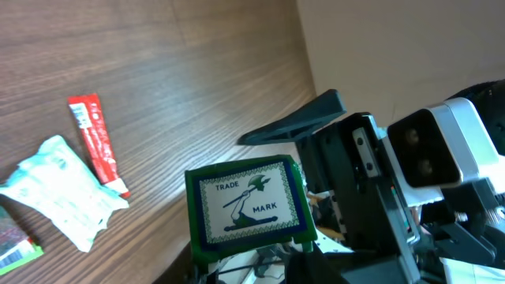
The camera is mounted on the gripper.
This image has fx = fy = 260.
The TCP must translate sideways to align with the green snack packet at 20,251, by twenty-six centimetres to the left.
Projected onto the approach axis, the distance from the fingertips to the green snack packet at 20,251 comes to thirteen centimetres.
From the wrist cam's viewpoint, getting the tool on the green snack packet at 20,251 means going down.
